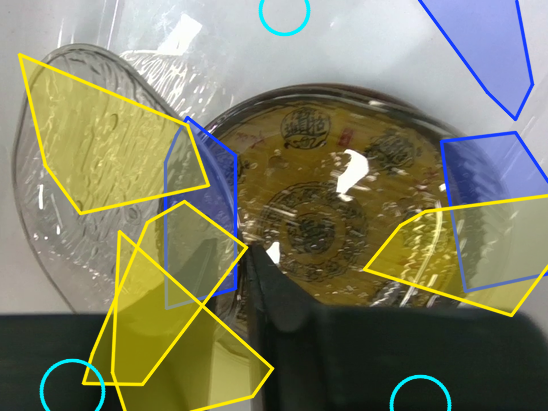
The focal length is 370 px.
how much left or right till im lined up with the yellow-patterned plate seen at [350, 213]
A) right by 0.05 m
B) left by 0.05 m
A)
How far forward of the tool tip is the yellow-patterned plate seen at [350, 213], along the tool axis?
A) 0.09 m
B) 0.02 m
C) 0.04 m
B)
